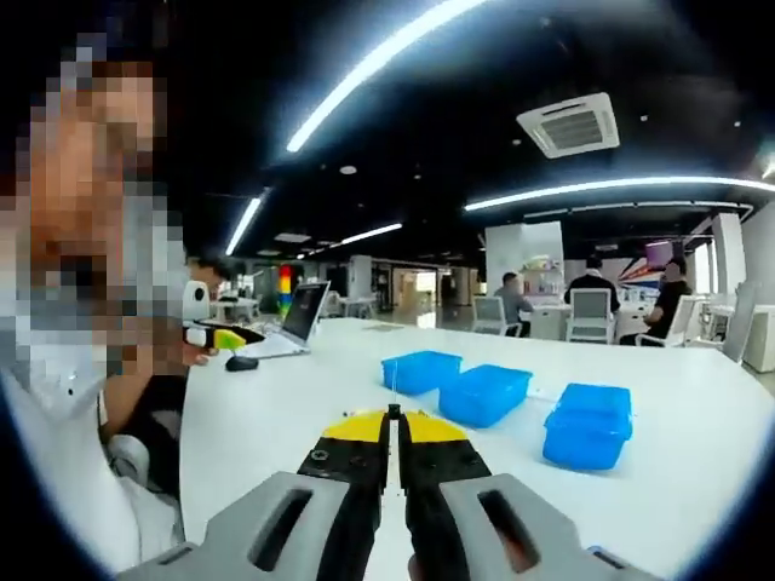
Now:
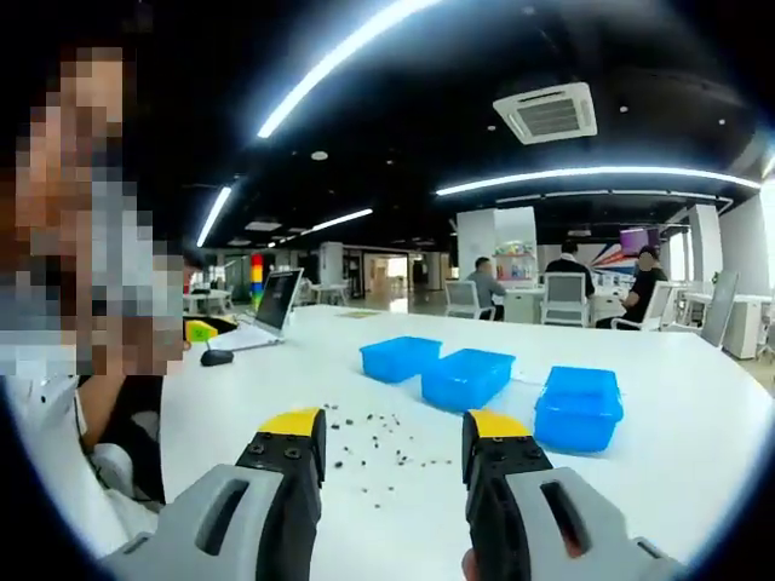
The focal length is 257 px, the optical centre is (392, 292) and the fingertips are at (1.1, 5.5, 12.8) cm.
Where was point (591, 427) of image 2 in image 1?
[600, 445]
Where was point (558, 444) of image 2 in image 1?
[568, 462]
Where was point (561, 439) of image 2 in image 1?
[570, 457]
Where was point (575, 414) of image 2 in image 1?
[586, 432]
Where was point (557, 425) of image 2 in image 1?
[567, 442]
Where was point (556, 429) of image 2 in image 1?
[566, 446]
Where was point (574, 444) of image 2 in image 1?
[582, 462]
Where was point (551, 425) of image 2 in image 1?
[561, 442]
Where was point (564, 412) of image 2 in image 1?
[575, 429]
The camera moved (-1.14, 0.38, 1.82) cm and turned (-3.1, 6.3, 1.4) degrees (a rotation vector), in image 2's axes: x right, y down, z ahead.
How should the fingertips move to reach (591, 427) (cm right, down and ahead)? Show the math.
In image 1: (600, 445)
Lens distortion: too large to triangulate
Depth ≈ 20.1 cm
Right of the camera ≈ 23.3 cm
Down from the camera ≈ 15.9 cm
Offset = (right, down, depth) − fingertips = (23.3, 15.9, 20.1) − (1.1, 5.5, 12.8) = (22.2, 10.4, 7.3) cm
Between the fingers? no
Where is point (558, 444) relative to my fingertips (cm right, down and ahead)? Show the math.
In image 1: (568, 462)
Lens distortion: too large to triangulate
Depth ≈ 22.8 cm
Right of the camera ≈ 20.7 cm
Down from the camera ≈ 19.1 cm
Offset = (right, down, depth) − fingertips = (20.7, 19.1, 22.8) − (1.1, 5.5, 12.8) = (19.6, 13.6, 10.0) cm
Between the fingers? no
